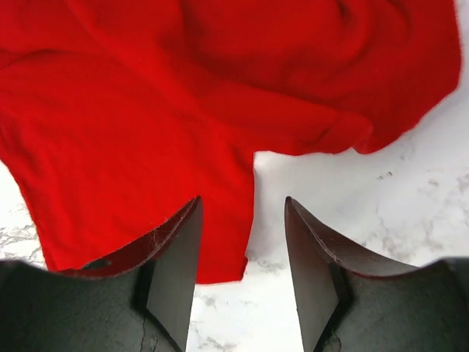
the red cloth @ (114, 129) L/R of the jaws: Left
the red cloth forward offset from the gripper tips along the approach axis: 6.2 centimeters
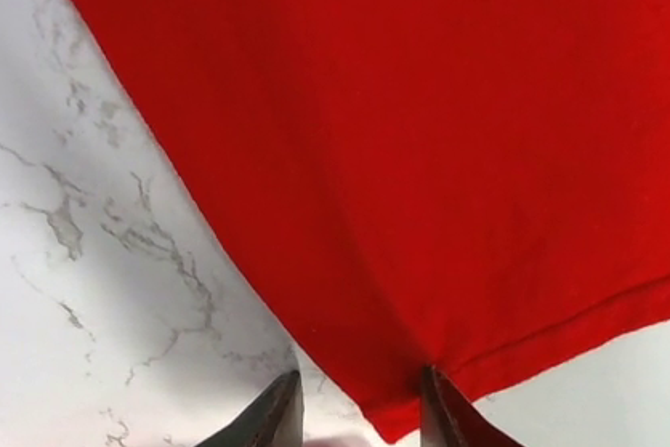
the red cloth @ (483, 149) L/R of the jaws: Right
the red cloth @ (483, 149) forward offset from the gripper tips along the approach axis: 1.3 centimeters
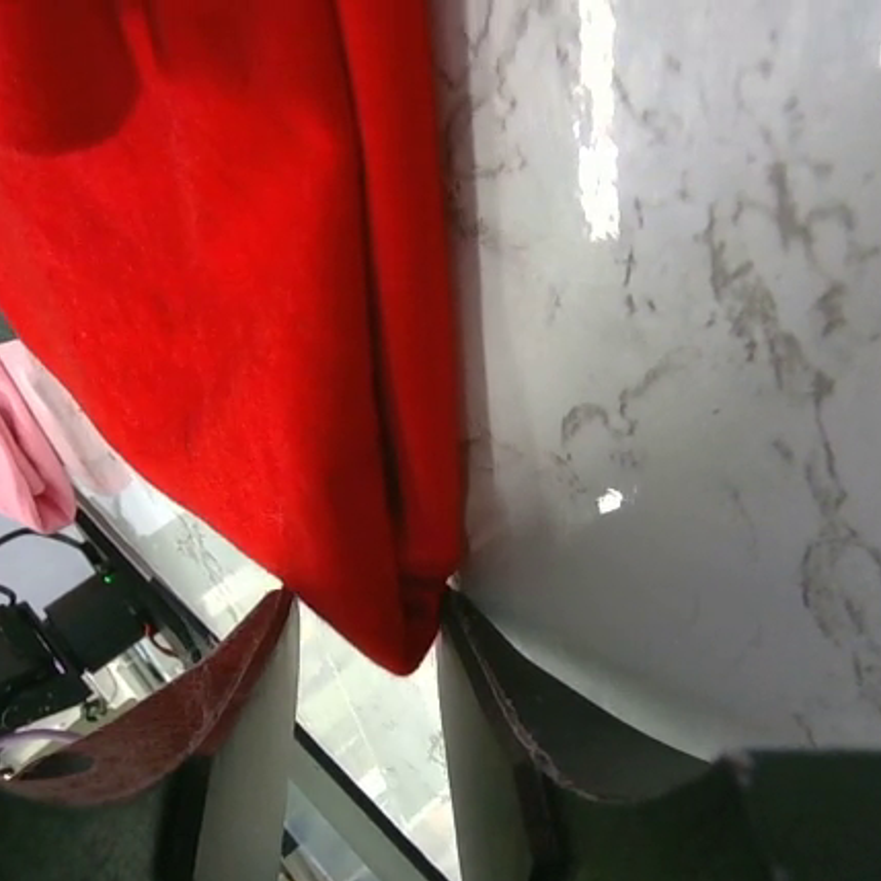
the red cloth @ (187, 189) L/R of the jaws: Left
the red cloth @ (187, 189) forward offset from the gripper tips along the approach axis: 1.5 centimeters
